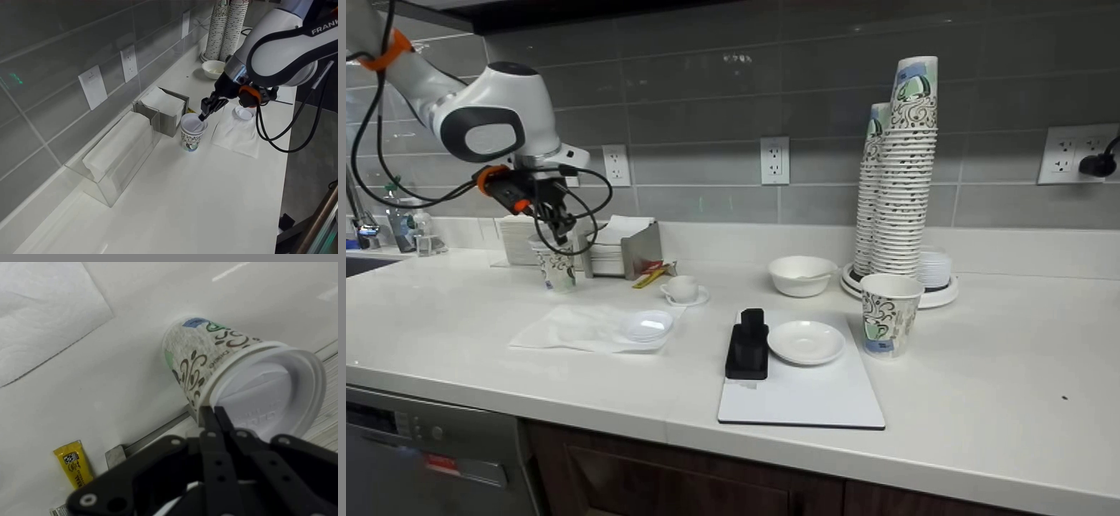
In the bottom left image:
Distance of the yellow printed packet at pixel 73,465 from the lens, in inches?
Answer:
11.8 in.
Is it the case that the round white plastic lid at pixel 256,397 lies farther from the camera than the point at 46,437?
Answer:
No.
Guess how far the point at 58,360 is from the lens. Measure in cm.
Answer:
23.7 cm.
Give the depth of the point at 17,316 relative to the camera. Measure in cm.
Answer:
20.5 cm.
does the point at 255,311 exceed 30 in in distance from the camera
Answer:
No.
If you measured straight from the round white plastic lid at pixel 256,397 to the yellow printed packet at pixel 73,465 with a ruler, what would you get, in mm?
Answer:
225 mm.
